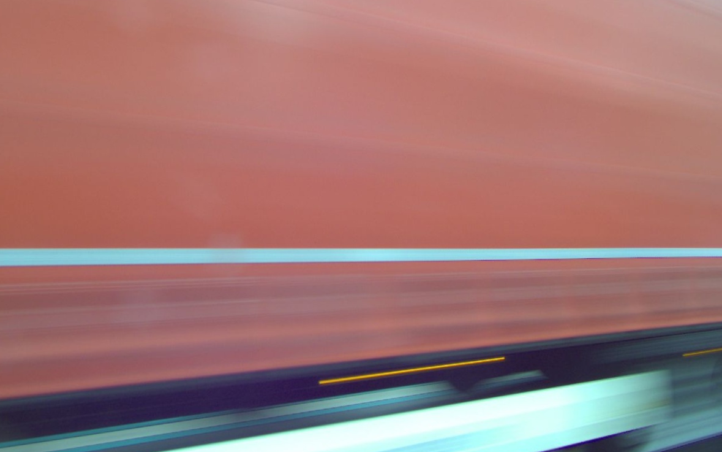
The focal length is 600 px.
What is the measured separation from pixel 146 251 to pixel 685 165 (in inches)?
131

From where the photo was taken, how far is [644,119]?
3642 mm

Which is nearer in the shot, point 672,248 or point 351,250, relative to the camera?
point 351,250

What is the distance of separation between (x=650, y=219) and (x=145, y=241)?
2932 millimetres

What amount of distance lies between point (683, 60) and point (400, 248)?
8.21ft

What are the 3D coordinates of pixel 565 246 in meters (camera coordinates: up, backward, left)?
(-0.10, -3.21, -1.05)

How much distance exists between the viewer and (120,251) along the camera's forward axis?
1.91m

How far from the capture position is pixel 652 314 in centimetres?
360

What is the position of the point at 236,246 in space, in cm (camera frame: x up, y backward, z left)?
(-7, -214, 45)

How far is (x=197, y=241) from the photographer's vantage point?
81.8 inches

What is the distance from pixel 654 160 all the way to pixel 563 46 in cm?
95

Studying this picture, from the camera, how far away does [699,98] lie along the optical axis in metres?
3.94

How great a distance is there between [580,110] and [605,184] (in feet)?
1.40

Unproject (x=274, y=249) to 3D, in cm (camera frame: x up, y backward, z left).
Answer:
(-8, -221, 32)

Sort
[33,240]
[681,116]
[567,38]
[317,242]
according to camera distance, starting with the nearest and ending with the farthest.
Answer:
[33,240]
[317,242]
[567,38]
[681,116]

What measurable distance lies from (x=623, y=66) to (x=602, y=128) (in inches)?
15.1

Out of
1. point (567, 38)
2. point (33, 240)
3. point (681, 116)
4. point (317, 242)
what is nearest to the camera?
point (33, 240)

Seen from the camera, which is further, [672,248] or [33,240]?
[672,248]

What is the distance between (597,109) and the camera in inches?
134

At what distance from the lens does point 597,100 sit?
3401 mm

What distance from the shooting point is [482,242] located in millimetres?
2882

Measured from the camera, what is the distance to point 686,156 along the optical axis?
153 inches
